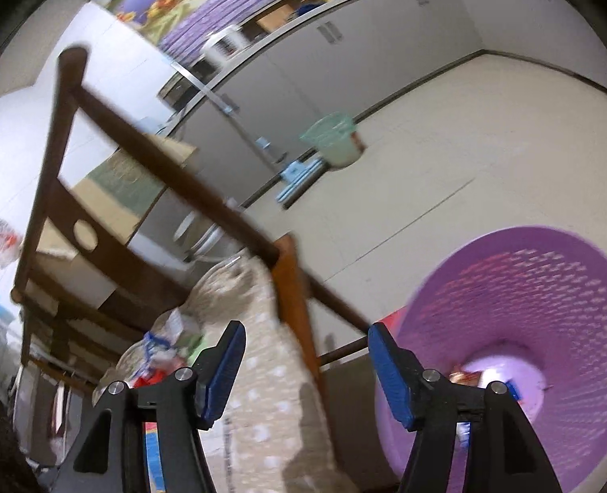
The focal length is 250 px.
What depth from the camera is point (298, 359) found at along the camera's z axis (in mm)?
179

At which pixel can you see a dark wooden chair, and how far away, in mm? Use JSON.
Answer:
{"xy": [170, 174], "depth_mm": 211}

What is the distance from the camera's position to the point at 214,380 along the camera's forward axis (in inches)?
2.79

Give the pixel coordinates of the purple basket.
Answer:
[551,306]

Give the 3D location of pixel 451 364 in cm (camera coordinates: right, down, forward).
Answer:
(19.2, 15.0, 25.0)

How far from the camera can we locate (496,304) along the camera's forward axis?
199 millimetres

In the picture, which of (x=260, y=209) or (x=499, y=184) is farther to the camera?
(x=260, y=209)

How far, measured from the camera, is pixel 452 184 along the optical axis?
2.331 feet

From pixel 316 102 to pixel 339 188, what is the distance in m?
0.613

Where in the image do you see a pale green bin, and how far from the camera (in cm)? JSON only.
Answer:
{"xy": [334, 141], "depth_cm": 106.2}

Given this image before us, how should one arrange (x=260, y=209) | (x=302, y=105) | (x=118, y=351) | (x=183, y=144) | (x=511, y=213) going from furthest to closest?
(x=260, y=209) > (x=302, y=105) > (x=183, y=144) > (x=511, y=213) > (x=118, y=351)

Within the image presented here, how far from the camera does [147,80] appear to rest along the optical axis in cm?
128.4

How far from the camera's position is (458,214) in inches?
25.25

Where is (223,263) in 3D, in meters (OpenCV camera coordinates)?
(-0.116, 0.023, 0.346)

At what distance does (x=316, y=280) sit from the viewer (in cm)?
36.1

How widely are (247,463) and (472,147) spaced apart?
107.3 cm

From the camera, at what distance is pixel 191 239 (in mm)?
988

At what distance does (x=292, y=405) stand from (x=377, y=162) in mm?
1068

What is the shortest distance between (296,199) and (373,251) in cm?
60.8

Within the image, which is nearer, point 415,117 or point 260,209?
point 415,117
